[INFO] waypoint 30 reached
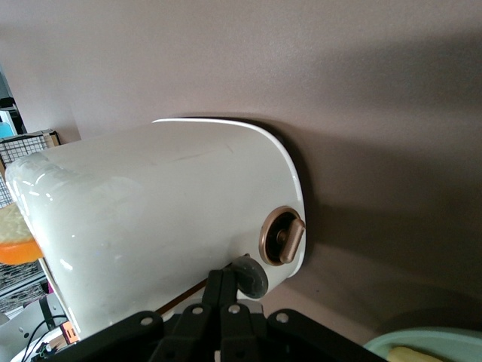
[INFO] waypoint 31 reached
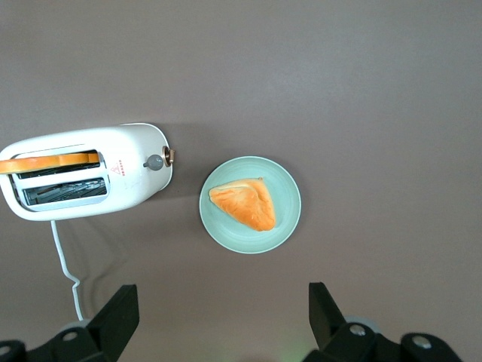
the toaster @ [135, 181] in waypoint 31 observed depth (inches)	16.7
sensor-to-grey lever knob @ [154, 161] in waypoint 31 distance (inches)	17.1
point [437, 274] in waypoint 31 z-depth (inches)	24.1
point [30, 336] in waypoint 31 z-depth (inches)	26.5
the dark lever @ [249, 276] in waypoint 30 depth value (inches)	6.2
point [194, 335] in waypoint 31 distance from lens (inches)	26.0
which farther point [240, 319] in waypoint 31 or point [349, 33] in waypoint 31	point [240, 319] in waypoint 31
